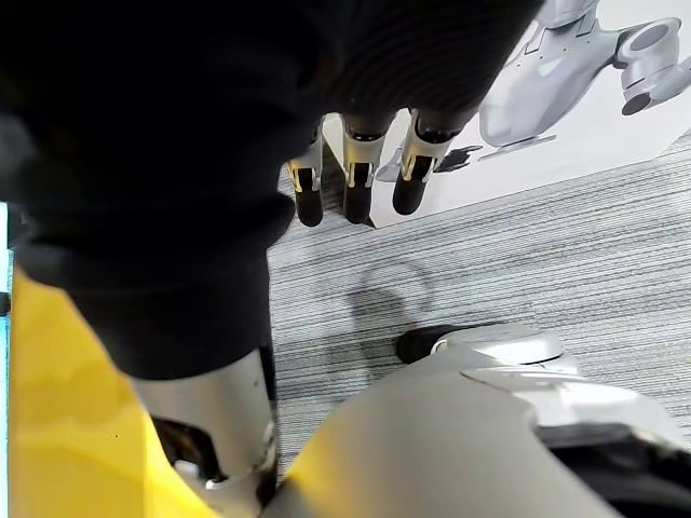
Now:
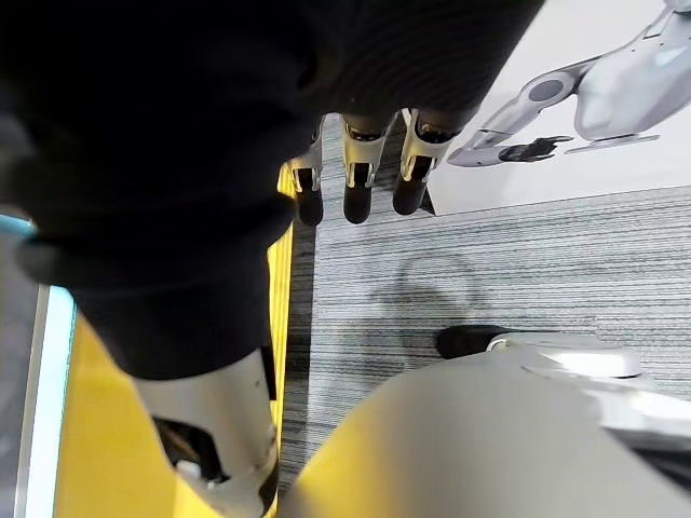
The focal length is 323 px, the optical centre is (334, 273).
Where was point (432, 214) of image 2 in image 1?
[373, 227]
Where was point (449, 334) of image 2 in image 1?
[406, 339]
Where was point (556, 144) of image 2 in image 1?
[469, 153]
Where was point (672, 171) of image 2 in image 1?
[573, 164]
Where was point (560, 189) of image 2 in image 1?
[482, 191]
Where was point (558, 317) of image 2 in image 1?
[500, 308]
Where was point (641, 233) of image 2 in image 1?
[557, 222]
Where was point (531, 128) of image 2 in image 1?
hidden
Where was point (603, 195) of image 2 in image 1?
[519, 192]
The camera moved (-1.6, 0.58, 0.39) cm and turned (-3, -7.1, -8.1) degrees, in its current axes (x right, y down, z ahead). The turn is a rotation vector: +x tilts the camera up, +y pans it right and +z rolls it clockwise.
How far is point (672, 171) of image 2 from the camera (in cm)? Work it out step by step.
Same point in image 1: (573, 164)
Lens distortion: too large to triangulate
Depth by eye: about 40.5 cm
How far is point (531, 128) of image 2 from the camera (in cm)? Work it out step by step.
Same point in image 1: hidden, so can't triangulate
Depth by eye: about 34.3 cm
